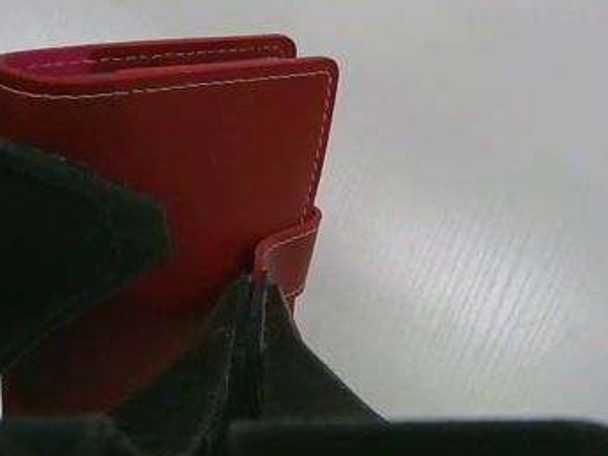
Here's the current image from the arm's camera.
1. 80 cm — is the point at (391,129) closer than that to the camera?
Yes.
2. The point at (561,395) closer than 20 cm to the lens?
No.
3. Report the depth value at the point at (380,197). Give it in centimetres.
36.6 cm.
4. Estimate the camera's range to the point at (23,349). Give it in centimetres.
11.0 cm.
